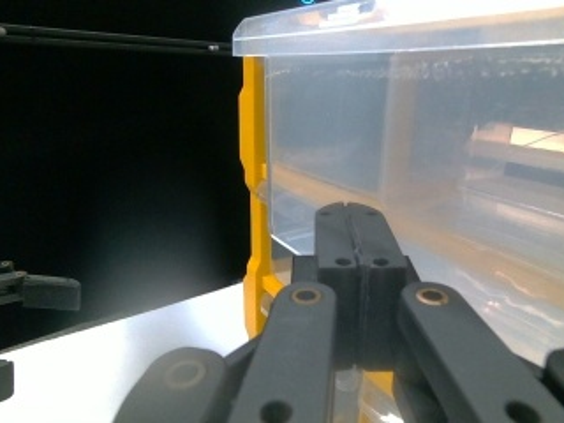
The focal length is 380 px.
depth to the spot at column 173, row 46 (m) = 1.10
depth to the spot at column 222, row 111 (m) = 1.23
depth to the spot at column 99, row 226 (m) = 1.10
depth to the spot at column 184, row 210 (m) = 1.23
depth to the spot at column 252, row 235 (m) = 0.32
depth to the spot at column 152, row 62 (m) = 1.08
